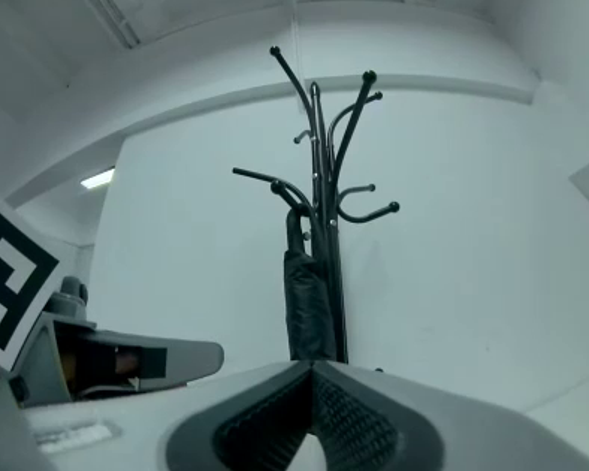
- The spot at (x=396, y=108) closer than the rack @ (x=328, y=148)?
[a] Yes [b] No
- b
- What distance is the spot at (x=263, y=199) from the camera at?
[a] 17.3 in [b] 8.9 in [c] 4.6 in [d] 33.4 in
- d
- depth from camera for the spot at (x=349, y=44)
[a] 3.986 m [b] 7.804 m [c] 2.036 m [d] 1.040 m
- d
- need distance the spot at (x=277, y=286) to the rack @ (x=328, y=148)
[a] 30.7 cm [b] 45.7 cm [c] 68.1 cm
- b
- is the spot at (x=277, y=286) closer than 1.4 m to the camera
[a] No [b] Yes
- b
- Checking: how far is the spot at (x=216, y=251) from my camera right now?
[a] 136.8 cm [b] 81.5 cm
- b
